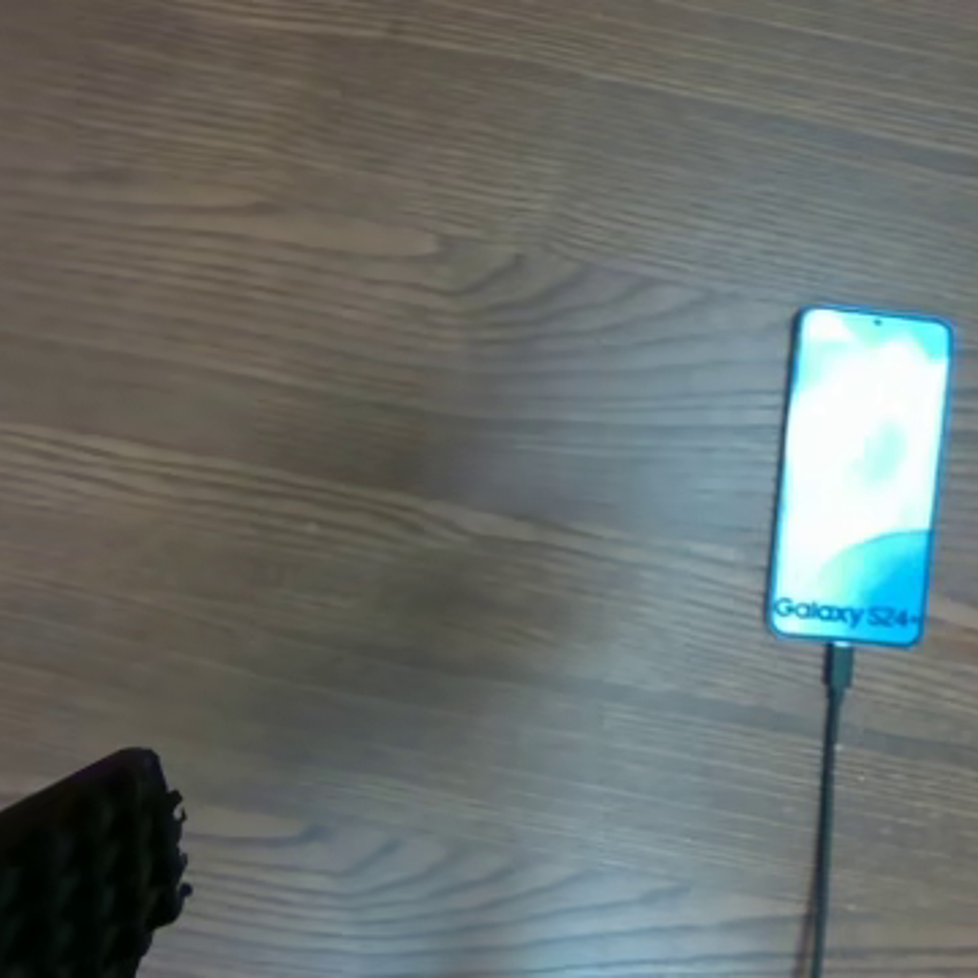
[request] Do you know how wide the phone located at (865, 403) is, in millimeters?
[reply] ~75 mm
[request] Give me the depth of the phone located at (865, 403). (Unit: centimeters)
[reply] ~41.8 cm
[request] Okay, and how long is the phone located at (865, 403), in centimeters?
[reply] ~15.5 cm
